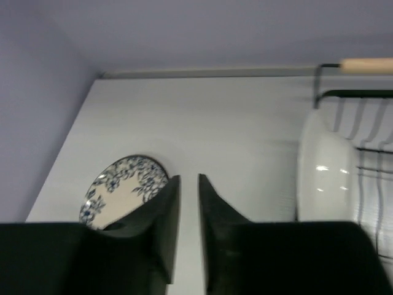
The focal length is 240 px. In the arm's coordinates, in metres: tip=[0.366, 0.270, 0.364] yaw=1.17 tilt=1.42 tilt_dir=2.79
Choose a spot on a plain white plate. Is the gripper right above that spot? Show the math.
Plain white plate: pixel (322, 173)
Where the gripper would land: (259, 251)
Gap right in the image ≈ 0.100 m
Gap up in the image ≈ 0.053 m
Image right, in the arm's axes = (cos(yaw), sin(yaw)) = (cos(1.17), sin(1.17)) = (0.390, 0.921)
Image up, in the arm's axes = (-sin(yaw), cos(yaw)) = (-0.921, 0.390)
Move = gap right * image right + gap up * image up = 0.100 * (0.390, 0.921) + 0.053 * (-0.921, 0.390) = (-0.010, 0.113) m
Target = tip + move = (0.366, 0.270) + (-0.010, 0.113) = (0.356, 0.383) m
Distance to move = sqrt((-0.010)^2 + 0.113^2) = 0.113 m
Lined up (within 0.02 m)? 0.113 >= 0.02, so no
